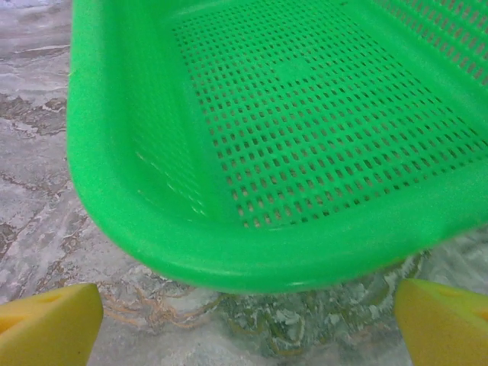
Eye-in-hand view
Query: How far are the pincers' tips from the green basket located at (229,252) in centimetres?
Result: about 2.9 cm
